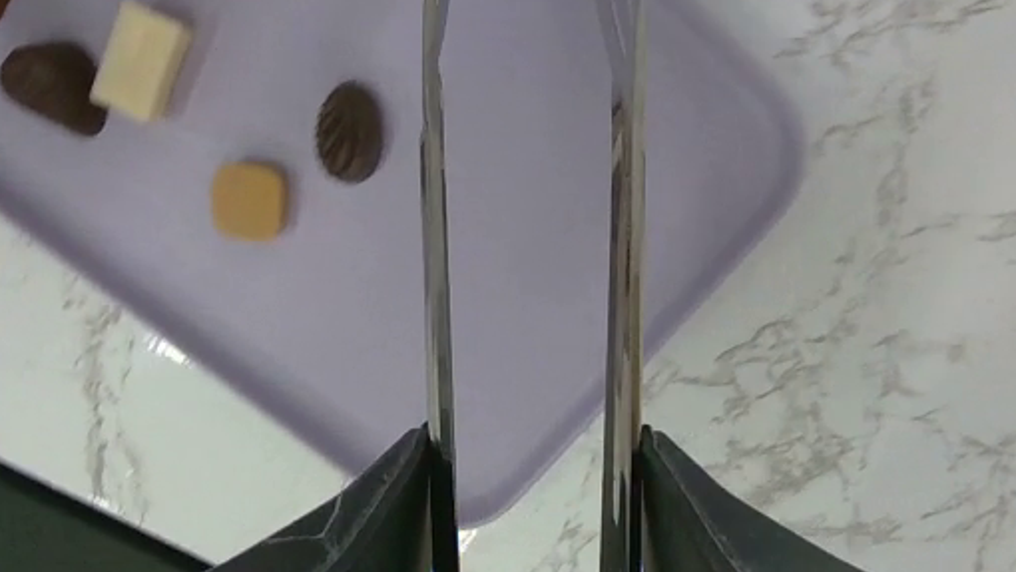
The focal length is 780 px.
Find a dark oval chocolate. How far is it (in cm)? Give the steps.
Location: (351, 122)
Endpoints: (350, 82), (350, 182)
Size in the image = 182 - 82 = 100 px
Actual size ~ 3.5 cm
Depth = focal length * actual size / size in the image = 780 * 3.5 / 100 = 27.3 cm
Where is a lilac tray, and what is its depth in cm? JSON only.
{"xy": [301, 6], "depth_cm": 27.7}
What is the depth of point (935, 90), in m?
0.291
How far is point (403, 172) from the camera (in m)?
0.293
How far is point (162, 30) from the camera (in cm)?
26.5
